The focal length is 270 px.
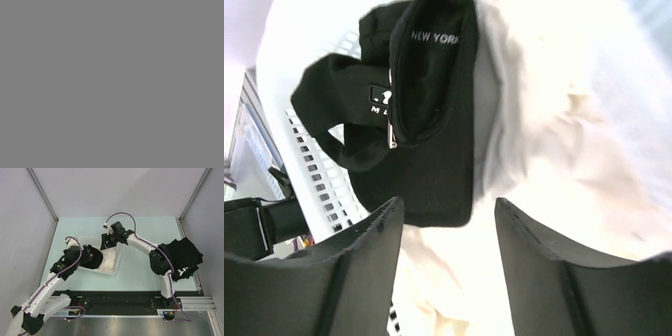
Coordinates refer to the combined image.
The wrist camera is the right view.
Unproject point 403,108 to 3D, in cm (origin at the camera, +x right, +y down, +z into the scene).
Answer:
(-3.2, -3.9, 19.8)

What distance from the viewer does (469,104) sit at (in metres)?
0.20

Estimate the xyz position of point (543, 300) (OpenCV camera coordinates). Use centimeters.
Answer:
(2.5, 3.6, 7.1)

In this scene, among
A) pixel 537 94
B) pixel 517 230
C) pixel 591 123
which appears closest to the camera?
pixel 517 230

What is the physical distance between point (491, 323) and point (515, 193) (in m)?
0.12

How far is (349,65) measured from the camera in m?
0.23

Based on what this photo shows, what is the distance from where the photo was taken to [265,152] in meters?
0.49

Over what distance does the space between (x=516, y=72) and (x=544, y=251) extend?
0.15m

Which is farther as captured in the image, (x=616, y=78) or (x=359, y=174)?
(x=359, y=174)

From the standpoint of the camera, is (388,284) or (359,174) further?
(359,174)

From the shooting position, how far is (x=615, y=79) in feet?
0.58

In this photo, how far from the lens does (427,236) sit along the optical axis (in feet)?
0.89

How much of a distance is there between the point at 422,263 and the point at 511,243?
17.2 centimetres

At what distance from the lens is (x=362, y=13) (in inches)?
9.92

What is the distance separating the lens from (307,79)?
0.811 feet

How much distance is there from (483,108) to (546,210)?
0.09 m

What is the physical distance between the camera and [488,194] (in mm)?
217
